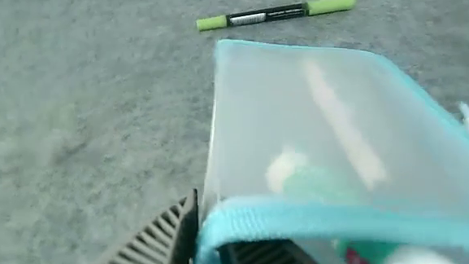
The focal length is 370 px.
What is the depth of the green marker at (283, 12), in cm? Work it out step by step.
Actual size ≈ 14.2 cm
Opposite edges: (197, 26), (355, 1)
Size in the image = √((355 − 197)² + (26 − 1)²) = 160 px
Depth = focal length × actual size / size in the image = 370 × 14.2 / 160 = 32.8 cm
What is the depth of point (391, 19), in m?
0.319
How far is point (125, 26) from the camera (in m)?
0.341
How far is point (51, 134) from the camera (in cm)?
26.1
